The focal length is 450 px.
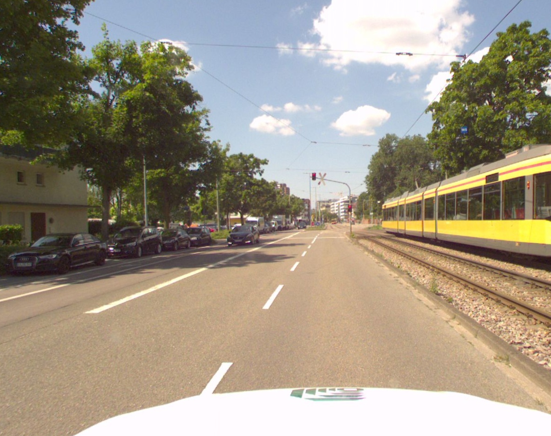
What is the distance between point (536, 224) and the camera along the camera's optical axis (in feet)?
38.4

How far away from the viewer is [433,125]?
37.0 metres

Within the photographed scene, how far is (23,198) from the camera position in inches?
1248

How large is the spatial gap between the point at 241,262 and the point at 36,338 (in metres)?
11.5

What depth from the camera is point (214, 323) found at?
6.81 metres

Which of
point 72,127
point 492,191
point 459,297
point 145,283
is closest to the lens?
point 459,297

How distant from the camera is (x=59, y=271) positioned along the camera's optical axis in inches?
670

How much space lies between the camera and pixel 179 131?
28.5 meters

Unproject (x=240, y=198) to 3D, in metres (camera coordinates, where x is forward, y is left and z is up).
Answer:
(58.30, 4.19, 2.45)

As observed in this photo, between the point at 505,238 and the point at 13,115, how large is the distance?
662 inches

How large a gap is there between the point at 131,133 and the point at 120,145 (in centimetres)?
169

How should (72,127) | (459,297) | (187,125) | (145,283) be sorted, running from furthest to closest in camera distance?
(187,125) > (72,127) > (145,283) > (459,297)

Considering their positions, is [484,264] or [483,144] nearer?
[484,264]

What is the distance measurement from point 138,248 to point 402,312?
1938 cm

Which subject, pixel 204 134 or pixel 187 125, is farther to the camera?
pixel 204 134

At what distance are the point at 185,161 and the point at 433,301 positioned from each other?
31609 millimetres

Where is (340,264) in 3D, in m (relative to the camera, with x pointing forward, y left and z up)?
(15.42, -2.30, -1.59)

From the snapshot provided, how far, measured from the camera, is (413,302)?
783 centimetres

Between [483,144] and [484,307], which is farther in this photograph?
[483,144]

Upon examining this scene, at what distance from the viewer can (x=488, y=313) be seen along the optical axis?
6744 millimetres

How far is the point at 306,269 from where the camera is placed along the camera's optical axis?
1441cm

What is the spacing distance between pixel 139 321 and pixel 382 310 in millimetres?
3872

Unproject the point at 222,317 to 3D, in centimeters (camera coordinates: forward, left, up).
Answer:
(733, 80, -157)
